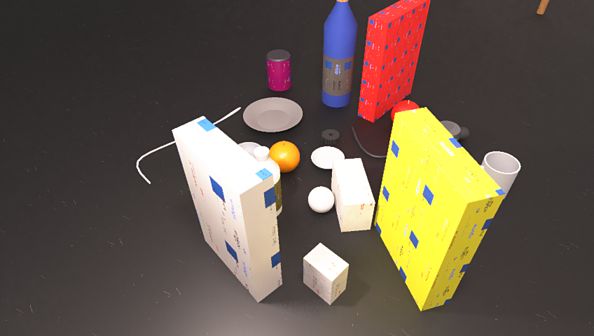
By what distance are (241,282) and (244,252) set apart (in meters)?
0.14

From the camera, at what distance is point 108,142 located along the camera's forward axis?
1.04 m

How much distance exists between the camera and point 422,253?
0.62m

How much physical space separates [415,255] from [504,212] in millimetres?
316

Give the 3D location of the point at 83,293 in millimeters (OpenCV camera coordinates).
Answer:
(-397, 233, 711)

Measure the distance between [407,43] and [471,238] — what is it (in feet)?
2.08

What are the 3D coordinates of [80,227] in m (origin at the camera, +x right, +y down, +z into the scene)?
(-0.465, 0.129, 0.824)

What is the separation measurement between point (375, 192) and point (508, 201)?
29.4 centimetres

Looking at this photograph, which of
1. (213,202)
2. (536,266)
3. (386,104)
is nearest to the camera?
(213,202)

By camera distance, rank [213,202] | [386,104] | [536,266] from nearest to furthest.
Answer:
[213,202], [536,266], [386,104]

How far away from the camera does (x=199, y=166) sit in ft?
1.88

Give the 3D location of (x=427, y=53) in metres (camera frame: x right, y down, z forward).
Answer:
(0.470, -0.412, 1.378)

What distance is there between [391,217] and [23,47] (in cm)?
153.5

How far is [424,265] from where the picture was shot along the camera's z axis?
24.72 inches

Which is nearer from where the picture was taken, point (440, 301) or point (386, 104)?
point (440, 301)

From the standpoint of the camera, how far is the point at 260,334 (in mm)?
650

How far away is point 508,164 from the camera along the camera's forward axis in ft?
2.80

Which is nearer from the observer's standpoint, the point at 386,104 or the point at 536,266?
the point at 536,266

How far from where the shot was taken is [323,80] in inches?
43.81

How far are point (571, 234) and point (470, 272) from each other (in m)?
0.25

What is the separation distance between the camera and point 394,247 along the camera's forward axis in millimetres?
733

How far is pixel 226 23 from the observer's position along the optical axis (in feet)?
5.25

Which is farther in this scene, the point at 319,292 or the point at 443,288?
the point at 319,292
